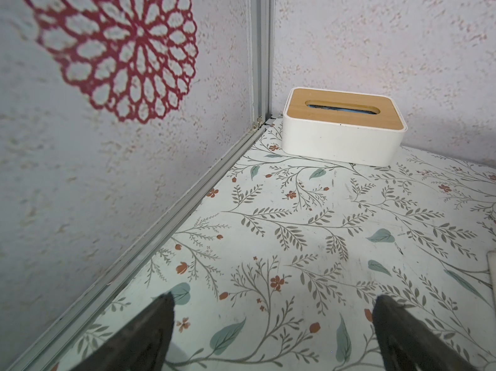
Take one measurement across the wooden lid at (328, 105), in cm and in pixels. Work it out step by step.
Actual size ≈ 17.0 cm
Endpoints: (290, 101), (398, 114)
Apparent size = sqrt((398 - 290)^2 + (114 - 101)^2) = 109 px
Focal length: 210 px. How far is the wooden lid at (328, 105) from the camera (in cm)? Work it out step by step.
Distance = focal length * actual size / apparent size = 210 * 17.0 / 109 = 32.8 cm
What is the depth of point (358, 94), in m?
0.371
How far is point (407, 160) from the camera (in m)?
0.334
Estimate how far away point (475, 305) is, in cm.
18.9
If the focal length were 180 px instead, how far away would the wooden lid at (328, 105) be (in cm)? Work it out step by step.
Distance = focal length * actual size / apparent size = 180 * 17.0 / 109 = 28.1 cm
